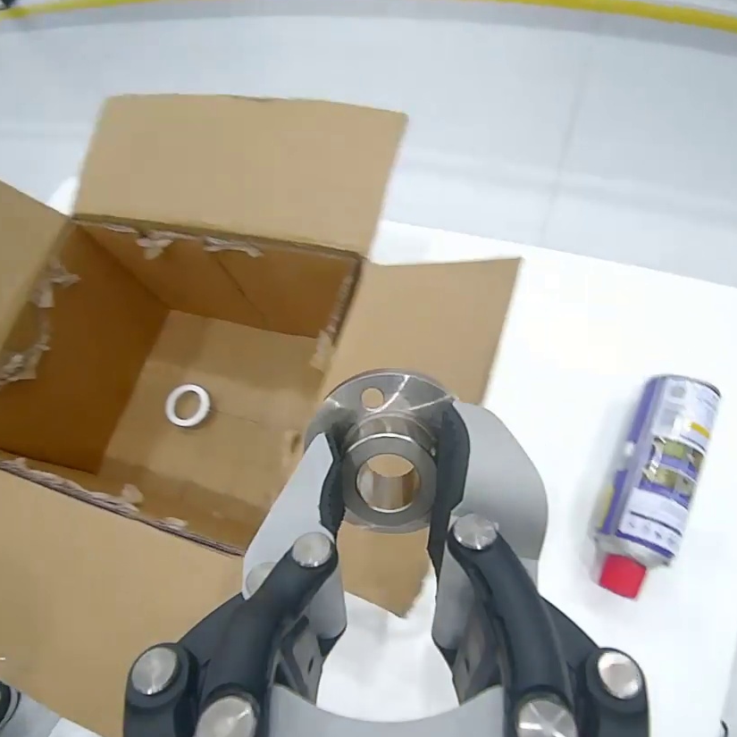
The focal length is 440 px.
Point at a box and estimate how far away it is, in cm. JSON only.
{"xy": [77, 530], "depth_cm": 29.3}
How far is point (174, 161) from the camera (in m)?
0.377
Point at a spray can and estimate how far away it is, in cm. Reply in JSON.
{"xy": [652, 484], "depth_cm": 35.4}
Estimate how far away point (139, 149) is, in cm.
38.6
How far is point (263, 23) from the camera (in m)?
1.721
